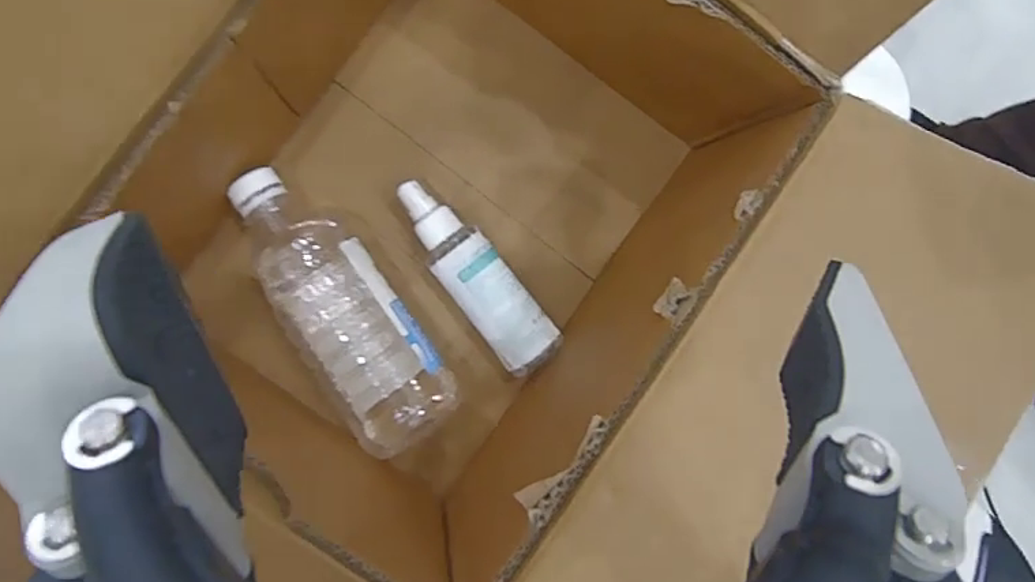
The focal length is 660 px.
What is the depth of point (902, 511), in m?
0.082
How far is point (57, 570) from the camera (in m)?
0.078
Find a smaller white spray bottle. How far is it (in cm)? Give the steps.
Position in the image: (480, 292)
Edges: (403, 184), (539, 360)
Span in the image = √((539 − 403)² + (360 − 184)²) = 222 px
Actual span ≈ 13.7 cm
Depth = focal length × actual span / span in the image = 660 × 13.7 / 222 = 40.7 cm
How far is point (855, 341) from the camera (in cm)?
10.2
